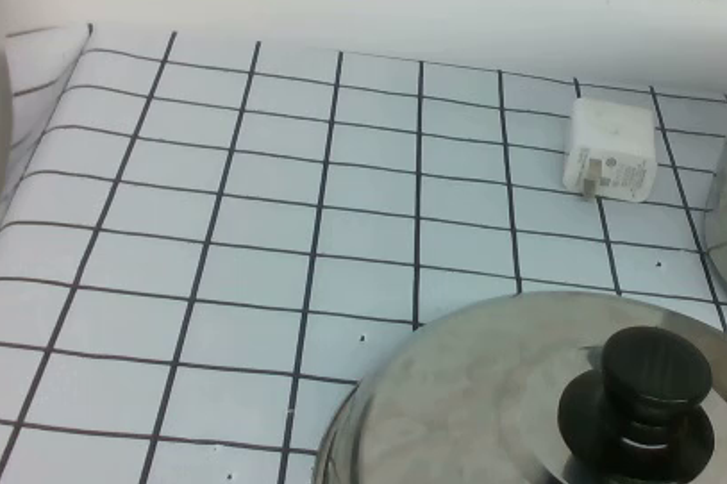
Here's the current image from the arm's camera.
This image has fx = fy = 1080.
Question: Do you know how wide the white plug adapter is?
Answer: 4.9 cm

